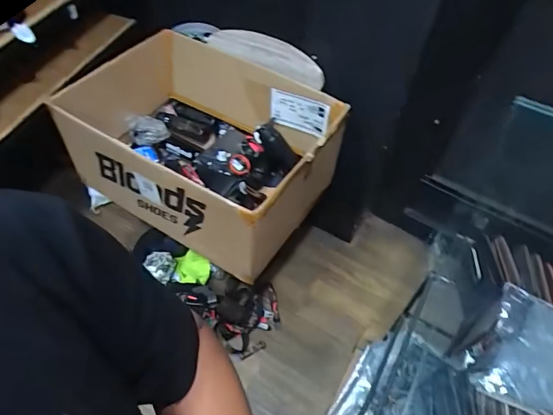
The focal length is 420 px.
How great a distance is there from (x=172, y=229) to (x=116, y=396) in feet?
3.13

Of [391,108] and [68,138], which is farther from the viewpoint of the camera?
[391,108]

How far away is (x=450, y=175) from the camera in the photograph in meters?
1.52

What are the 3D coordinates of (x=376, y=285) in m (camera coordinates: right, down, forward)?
(0.383, 0.298, 1.612)

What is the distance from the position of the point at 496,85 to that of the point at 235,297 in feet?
3.72

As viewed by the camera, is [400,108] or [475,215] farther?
[475,215]

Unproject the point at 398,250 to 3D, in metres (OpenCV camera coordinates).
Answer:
(0.498, 0.175, 1.723)

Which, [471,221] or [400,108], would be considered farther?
[471,221]

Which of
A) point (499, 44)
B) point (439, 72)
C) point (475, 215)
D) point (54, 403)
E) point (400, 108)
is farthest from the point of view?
point (475, 215)

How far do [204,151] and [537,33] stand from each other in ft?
3.28

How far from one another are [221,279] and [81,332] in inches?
54.23

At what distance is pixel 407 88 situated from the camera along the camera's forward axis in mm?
1271

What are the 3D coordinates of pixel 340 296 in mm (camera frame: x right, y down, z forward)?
(250, 345, 1633)

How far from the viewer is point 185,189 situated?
1.04m

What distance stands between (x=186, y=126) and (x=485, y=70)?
103.0 cm

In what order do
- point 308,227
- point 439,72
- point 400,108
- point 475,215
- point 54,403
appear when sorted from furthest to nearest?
point 308,227 → point 475,215 → point 400,108 → point 439,72 → point 54,403

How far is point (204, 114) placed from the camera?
5.262 feet

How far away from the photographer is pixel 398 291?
1555 mm

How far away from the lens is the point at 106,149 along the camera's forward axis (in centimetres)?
117.0

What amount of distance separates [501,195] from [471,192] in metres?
0.11

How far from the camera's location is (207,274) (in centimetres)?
165.3

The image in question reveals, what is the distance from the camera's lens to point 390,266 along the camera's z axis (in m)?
1.66

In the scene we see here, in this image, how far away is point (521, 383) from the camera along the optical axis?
357 millimetres
